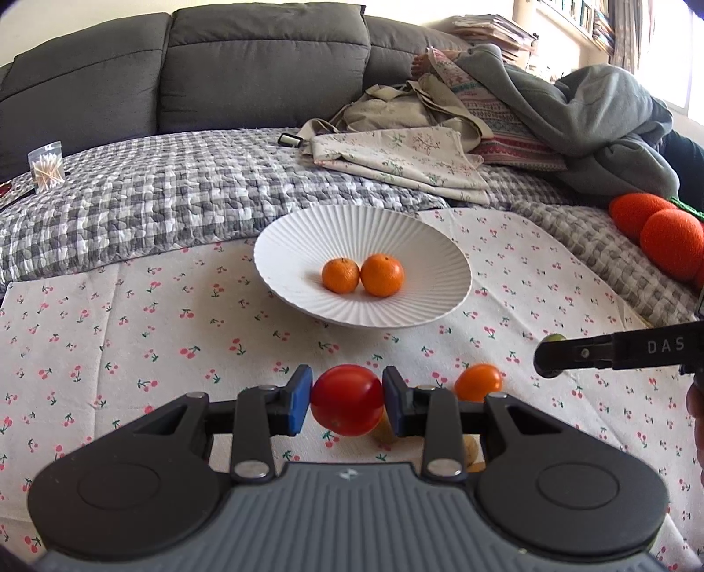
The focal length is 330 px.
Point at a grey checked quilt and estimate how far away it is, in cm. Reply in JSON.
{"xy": [176, 189], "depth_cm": 36.3}
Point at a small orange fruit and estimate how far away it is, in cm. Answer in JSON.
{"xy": [478, 382], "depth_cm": 22.5}
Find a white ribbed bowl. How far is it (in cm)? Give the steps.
Location: (286, 229)
Edge pixels: (254, 262), (470, 270)
Size in the image = √((470 − 254)² + (270 − 262)²) = 216 px
True size ≈ 20.6 cm
Depth = focal length × true size / size in the image = 330 × 20.6 / 216 = 31.5 cm
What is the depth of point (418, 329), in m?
0.295
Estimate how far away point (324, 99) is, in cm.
76.1
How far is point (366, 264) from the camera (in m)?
0.307
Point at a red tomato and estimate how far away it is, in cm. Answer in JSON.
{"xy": [348, 412], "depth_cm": 12.9}
